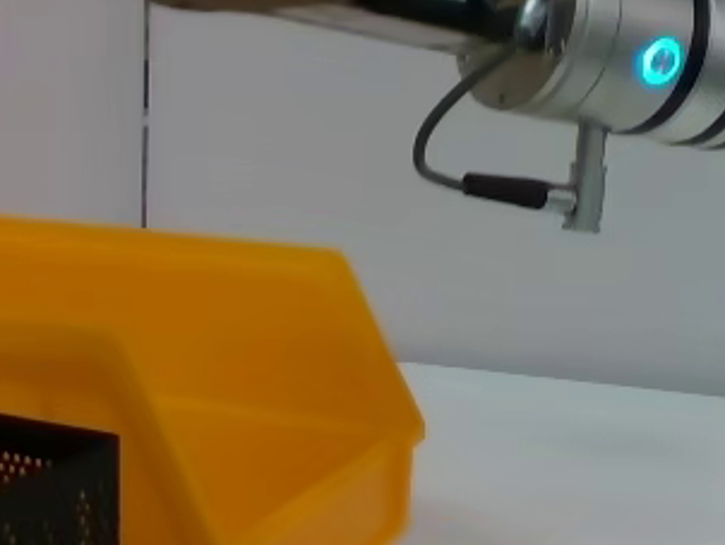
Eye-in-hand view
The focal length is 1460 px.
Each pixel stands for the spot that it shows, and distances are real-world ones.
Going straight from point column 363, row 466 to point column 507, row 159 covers 38.3 centimetres.
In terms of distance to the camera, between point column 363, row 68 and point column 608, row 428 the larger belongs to point column 363, row 68.
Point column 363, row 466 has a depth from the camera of 47.1 centimetres.
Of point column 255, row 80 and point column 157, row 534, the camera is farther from point column 255, row 80.
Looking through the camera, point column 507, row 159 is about 82.3 centimetres away.
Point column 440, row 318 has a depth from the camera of 85.3 centimetres.
